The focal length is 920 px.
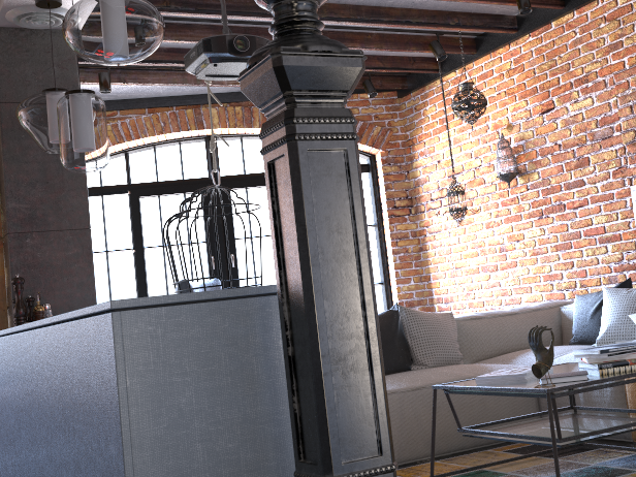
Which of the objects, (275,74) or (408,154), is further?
(408,154)

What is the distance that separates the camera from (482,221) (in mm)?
7094

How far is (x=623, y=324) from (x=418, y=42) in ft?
9.01

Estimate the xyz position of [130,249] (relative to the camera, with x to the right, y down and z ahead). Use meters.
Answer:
(-1.59, 0.09, 7.90)

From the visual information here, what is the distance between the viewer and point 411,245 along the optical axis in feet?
26.1

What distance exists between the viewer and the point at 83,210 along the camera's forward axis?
4826 millimetres

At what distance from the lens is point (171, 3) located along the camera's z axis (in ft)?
17.6

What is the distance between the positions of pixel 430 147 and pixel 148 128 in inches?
93.3

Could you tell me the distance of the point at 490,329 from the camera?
559 cm

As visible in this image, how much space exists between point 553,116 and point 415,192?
1.91 m

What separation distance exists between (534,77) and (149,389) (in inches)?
201

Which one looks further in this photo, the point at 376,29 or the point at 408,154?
the point at 408,154

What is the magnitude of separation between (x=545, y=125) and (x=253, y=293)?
4760 millimetres

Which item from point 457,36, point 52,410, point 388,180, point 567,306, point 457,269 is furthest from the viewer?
point 388,180

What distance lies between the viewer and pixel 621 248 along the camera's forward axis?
5.77 meters

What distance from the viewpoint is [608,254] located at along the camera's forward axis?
5882mm

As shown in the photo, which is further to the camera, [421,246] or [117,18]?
[421,246]

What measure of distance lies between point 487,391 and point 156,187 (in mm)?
4931

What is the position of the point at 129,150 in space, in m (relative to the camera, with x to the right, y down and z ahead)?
(-1.61, -0.76, 7.93)

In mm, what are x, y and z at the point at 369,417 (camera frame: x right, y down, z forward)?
(97, 336, 1734)

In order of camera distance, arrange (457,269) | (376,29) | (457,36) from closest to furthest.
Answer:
1. (376,29)
2. (457,36)
3. (457,269)

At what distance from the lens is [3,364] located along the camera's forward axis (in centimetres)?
341

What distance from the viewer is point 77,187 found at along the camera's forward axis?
15.8 feet
